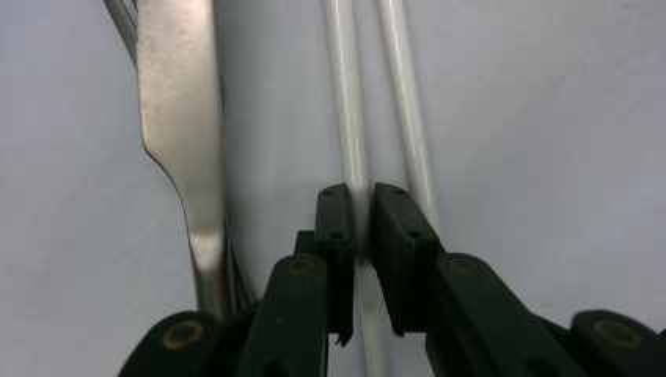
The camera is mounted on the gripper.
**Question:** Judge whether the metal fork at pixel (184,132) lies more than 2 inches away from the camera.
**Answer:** Yes.

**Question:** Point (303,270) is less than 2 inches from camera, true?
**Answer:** No.

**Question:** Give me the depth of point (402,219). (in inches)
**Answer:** Roughly 3.1 inches.

